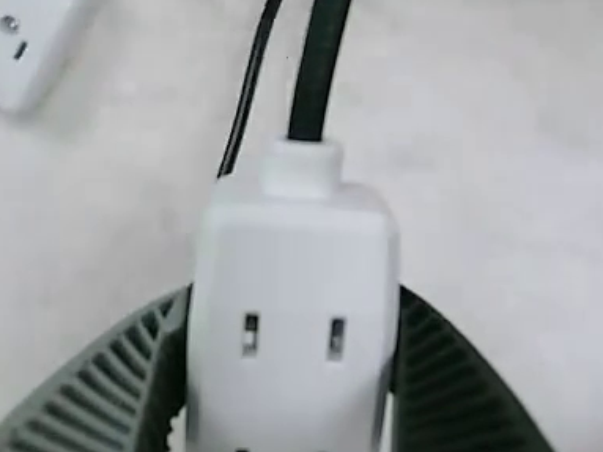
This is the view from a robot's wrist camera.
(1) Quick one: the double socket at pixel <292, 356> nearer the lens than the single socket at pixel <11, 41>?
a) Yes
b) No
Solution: a) Yes
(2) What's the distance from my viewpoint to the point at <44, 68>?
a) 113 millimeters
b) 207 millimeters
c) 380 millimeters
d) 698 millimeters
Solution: b) 207 millimeters
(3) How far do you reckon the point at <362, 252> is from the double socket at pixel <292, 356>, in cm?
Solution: 1.9 centimeters
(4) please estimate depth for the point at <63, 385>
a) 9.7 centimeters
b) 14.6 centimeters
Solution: a) 9.7 centimeters
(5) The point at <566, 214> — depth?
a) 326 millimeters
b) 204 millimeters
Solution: b) 204 millimeters
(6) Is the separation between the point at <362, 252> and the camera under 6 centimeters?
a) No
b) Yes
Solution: a) No
